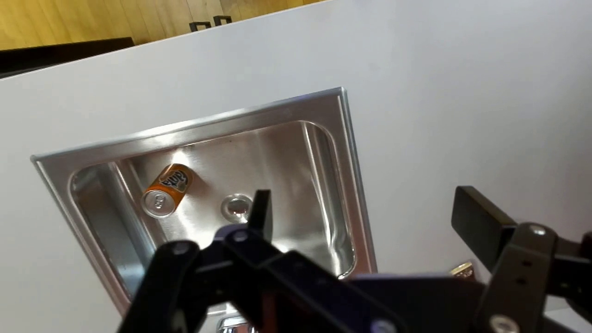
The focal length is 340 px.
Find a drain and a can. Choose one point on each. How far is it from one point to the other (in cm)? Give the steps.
Drain: at (235, 208), depth ≈ 68.3 cm
Can: at (163, 195), depth ≈ 54.5 cm
Difference across the image ≈ 9.8 cm
Depth difference = 68.3 − 54.5 = 13.8 cm
Total distance = √(difference across the image² + depth difference²) = √(9.8² + 13.8²) = 16.9 cm
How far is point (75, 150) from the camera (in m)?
0.50
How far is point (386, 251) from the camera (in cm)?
57.9
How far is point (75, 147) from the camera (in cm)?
50.0
